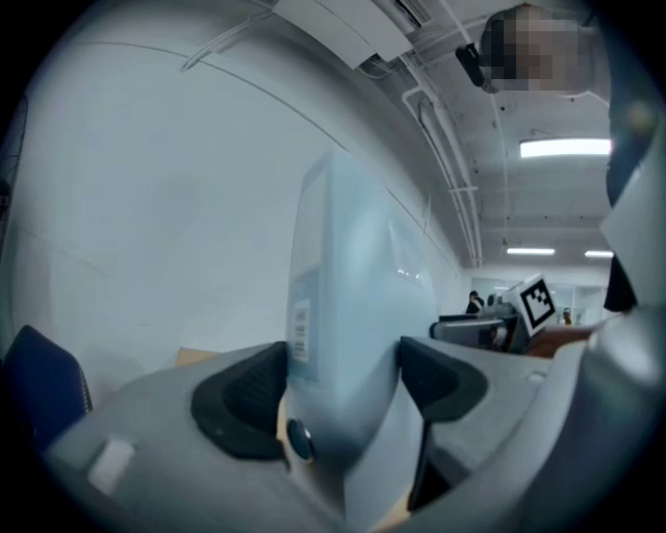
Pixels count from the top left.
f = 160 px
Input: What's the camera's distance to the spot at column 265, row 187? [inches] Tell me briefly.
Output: About 25.9 inches.
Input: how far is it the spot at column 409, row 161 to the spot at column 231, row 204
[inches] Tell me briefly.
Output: Roughly 76.8 inches.
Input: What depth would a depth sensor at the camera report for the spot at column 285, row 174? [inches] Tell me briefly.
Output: About 28.0 inches.
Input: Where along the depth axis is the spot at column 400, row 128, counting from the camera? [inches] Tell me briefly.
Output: 58.8 inches.
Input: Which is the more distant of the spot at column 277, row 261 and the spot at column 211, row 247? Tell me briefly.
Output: Probably the spot at column 277, row 261.
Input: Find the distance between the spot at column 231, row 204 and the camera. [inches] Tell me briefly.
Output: 22.5 inches or so.
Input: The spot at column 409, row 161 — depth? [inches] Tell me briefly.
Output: The spot at column 409, row 161 sits about 63.2 inches away.
